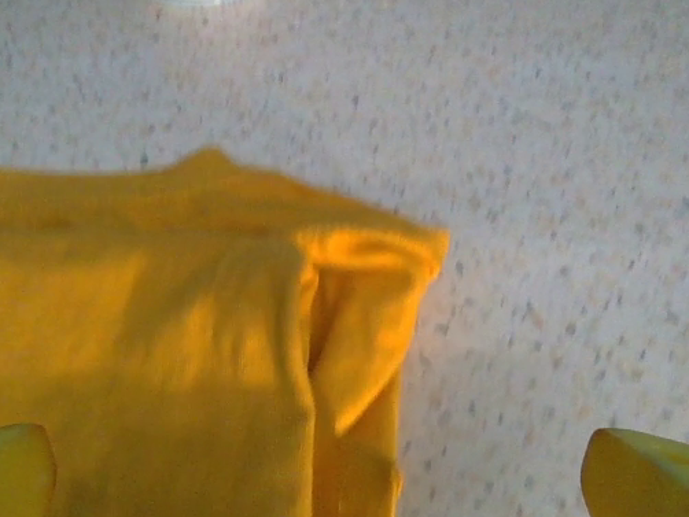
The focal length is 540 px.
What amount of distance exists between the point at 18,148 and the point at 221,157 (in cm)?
8.5

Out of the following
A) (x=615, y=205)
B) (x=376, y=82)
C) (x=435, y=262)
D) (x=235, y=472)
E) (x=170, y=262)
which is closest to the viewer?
(x=235, y=472)

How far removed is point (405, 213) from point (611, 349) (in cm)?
8.0

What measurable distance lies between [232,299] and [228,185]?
0.07 m

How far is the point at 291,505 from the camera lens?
4.22 inches

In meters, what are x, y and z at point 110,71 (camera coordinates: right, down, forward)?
(-0.108, -0.086, 0.239)

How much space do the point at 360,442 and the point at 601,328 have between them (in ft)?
0.30

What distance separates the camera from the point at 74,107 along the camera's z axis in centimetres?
22.2

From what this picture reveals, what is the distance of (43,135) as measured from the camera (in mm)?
210

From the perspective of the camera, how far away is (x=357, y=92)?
0.792 ft

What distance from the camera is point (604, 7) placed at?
0.30 m

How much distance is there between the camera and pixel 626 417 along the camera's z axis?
157 millimetres

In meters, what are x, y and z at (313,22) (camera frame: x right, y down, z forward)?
(-0.016, -0.122, 0.276)

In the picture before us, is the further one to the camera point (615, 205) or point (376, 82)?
point (376, 82)

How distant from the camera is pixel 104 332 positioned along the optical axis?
13.0 cm

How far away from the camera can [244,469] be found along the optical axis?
112 mm

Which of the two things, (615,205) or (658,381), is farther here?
(615,205)

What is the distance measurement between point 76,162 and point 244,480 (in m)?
0.15

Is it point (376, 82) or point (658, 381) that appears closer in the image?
point (658, 381)

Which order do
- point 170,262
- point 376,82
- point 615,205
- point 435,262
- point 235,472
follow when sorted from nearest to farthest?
point 235,472, point 170,262, point 435,262, point 615,205, point 376,82

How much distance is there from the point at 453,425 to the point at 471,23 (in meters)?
0.22

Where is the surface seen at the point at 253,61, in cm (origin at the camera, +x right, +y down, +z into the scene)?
(-4.3, -9.4, 25.1)

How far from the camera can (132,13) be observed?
0.27 meters
